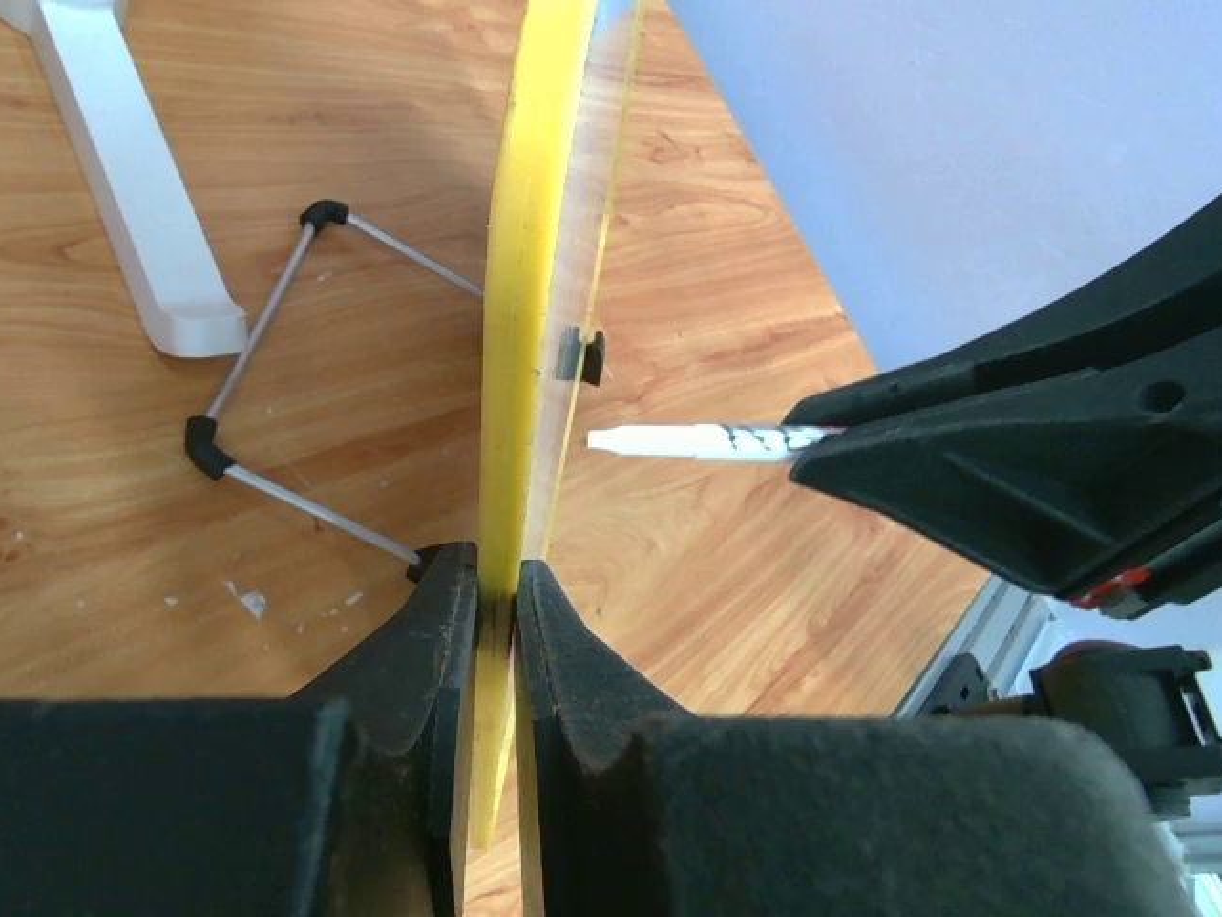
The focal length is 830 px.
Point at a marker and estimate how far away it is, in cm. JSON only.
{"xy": [707, 440], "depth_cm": 21.8}
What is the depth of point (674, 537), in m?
0.458
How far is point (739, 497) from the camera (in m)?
0.512
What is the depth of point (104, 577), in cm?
26.8
